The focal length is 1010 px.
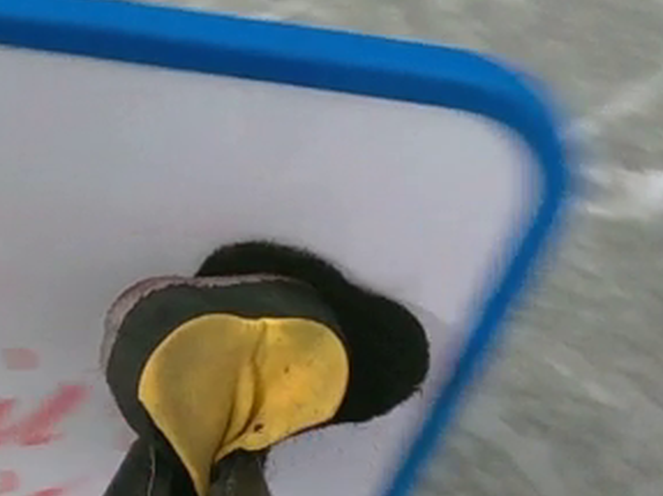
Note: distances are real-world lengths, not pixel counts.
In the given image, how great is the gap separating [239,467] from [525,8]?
0.733ft

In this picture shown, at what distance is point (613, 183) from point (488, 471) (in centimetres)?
9.2

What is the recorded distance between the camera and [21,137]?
0.429 feet

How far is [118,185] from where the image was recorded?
135 millimetres

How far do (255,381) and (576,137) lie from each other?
20.0cm

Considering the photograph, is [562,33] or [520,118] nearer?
[520,118]

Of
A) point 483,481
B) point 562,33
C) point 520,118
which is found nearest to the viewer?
point 520,118

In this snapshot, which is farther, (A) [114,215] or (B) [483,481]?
(B) [483,481]

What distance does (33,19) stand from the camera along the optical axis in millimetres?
121

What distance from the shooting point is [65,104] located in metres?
0.128

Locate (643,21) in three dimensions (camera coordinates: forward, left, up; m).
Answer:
(0.313, -0.091, 0.066)

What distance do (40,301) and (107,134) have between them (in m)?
0.034

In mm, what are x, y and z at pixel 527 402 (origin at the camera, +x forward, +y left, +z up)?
(290, -55, -45)

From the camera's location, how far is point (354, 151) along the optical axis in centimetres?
13.1

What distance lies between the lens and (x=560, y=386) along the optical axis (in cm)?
29.1

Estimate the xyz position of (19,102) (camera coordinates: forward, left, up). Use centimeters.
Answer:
(12.7, 4.0, 1.9)

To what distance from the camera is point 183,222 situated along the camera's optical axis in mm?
139

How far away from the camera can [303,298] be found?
13.6 cm

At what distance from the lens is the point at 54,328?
155 millimetres

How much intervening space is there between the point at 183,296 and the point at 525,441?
0.594 ft

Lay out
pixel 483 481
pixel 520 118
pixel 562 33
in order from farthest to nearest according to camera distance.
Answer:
1. pixel 562 33
2. pixel 483 481
3. pixel 520 118

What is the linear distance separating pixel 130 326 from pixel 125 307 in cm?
1.0
